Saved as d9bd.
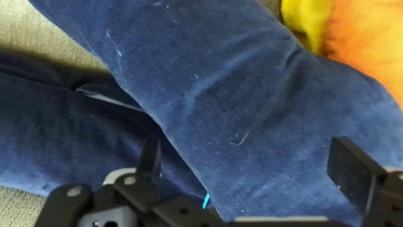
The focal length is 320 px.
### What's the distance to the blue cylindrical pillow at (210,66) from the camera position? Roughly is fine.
Looks like 9 inches.

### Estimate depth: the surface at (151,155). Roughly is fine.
The camera is 5 inches from the surface at (151,155).

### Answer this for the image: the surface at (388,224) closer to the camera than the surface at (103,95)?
yep

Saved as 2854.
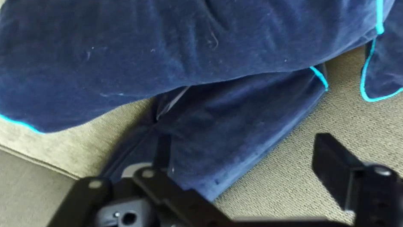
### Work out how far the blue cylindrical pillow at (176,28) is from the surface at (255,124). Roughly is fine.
Looks like 8 inches.

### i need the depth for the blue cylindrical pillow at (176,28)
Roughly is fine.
The depth is 10 inches.

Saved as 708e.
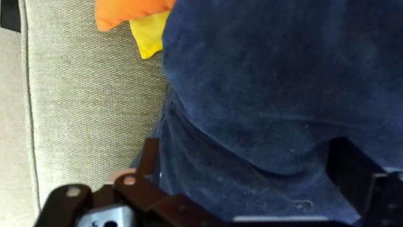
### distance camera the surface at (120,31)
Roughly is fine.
About 15 inches from the camera.

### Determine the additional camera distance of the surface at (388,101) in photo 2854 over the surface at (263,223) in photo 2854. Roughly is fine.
Depth difference is 13 inches.

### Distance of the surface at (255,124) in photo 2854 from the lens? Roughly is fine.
The surface at (255,124) in photo 2854 sits about 17 inches away.

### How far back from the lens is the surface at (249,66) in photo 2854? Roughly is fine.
The surface at (249,66) in photo 2854 sits about 11 inches away.

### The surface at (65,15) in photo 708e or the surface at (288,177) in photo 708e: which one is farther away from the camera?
The surface at (65,15) in photo 708e, I'd say.

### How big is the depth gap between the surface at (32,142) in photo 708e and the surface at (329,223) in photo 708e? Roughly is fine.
By about 12 inches.

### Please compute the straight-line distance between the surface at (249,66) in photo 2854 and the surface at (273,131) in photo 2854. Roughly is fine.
It's about 7 inches.

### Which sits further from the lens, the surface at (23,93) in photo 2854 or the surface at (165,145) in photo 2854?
the surface at (23,93) in photo 2854

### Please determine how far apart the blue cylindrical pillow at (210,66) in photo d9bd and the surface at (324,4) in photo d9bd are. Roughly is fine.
That's roughly 9 inches.

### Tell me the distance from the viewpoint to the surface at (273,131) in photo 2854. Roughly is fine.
17 inches or so.

